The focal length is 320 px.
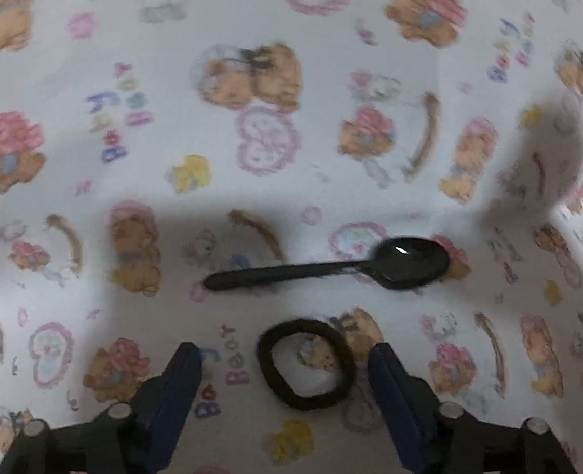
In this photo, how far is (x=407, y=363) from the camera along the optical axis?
0.391 feet

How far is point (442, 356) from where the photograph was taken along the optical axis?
0.12 meters

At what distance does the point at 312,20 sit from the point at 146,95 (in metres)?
0.07

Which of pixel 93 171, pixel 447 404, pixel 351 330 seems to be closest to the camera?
pixel 447 404

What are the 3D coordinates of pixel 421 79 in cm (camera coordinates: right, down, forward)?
(5.1, -6.3, 10.8)

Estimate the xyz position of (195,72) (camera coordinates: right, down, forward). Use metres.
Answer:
(-0.034, -0.060, 0.100)

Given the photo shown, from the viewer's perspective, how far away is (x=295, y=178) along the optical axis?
0.437ft

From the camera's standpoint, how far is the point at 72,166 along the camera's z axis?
101 mm

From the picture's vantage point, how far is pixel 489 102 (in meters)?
0.11

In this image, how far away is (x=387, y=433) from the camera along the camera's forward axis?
10.1 cm

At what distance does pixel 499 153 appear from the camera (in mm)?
134

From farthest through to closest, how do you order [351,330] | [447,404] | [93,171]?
[351,330] > [93,171] > [447,404]

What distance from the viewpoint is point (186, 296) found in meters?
0.14

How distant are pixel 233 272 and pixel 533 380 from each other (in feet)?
0.51

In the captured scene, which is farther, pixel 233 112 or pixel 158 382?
pixel 233 112

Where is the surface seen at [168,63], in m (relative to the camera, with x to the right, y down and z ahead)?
(-0.043, -0.063, 0.096)

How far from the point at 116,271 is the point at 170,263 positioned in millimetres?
29

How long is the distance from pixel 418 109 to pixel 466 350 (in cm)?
10.7

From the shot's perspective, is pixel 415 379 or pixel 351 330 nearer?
pixel 415 379

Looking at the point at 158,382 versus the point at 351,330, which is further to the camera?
the point at 351,330

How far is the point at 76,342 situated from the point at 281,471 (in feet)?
0.36

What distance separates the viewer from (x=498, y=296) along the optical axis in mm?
139

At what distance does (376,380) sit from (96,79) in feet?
0.48
